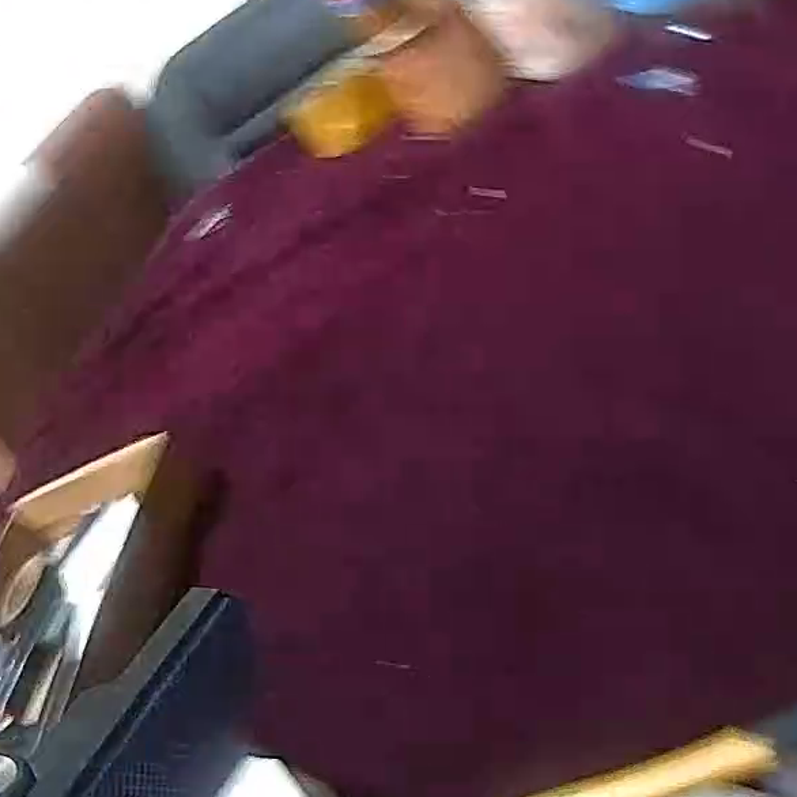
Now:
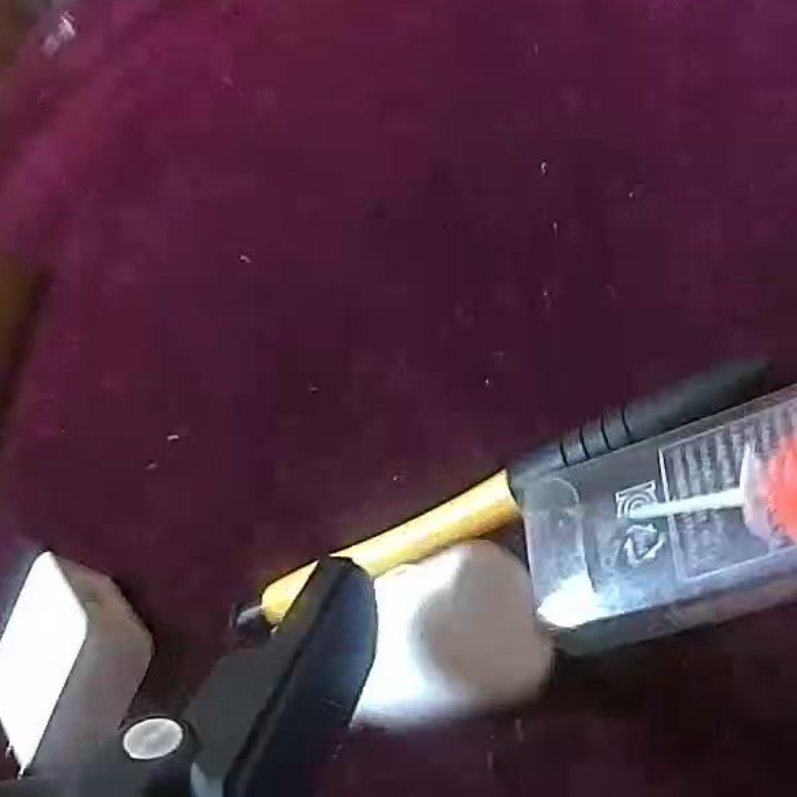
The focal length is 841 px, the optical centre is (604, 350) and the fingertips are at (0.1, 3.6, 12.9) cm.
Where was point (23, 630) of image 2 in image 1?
out of view
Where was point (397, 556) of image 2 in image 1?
[655, 793]
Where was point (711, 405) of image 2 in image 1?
out of view
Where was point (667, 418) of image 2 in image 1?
out of view
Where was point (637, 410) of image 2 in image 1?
out of view
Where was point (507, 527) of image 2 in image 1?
[761, 776]
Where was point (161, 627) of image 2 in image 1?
out of view
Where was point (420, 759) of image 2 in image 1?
out of view
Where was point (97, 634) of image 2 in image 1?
out of view
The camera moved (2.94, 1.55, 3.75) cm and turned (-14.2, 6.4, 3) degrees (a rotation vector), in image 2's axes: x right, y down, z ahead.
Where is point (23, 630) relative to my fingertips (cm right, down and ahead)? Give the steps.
Same point in image 1: out of view, so can't triangulate
Depth ≈ 18.7 cm
Right of the camera ≈ -16.5 cm
Down from the camera ≈ 8.0 cm
From the fingertips = (right, down, depth) − fingertips = (-16.5, 8.0, 18.7) − (0.1, 3.6, 12.9) = (-16.6, 4.4, 5.8) cm
If I closed now, would that point be between the fingertips? no
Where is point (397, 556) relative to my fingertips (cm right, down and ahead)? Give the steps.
Same point in image 1: (655, 793)
Lens distortion: too large to triangulate
Depth ≈ 15.8 cm
Right of the camera ≈ -4.1 cm
Down from the camera ≈ 4.1 cm
From the fingertips = (right, down, depth) − fingertips = (-4.1, 4.1, 15.8) − (0.1, 3.6, 12.9) = (-4.2, 0.5, 2.9) cm
If I closed now, would that point be between the fingertips? no
